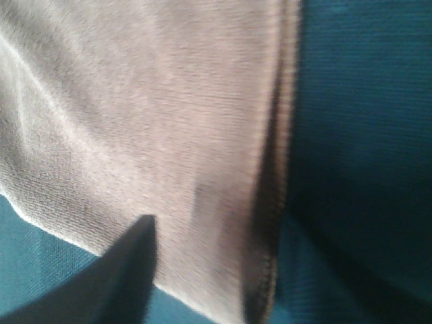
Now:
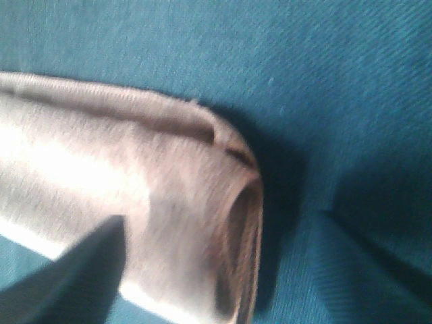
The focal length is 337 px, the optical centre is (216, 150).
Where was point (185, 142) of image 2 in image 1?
moved
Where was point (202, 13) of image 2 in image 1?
out of view
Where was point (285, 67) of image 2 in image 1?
out of view
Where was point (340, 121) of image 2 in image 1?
out of view
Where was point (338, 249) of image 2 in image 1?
on the gripper
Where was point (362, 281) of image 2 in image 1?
on the gripper
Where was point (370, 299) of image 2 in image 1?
on the gripper
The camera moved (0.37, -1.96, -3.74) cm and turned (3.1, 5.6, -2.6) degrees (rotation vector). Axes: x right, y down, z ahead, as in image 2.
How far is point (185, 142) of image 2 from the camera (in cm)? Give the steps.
In image 1: it moved, so can't triangulate
Depth by eye ≈ 12.5 cm
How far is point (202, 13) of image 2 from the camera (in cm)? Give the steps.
In image 1: out of view, so can't triangulate
Depth by eye ≈ 13.8 cm
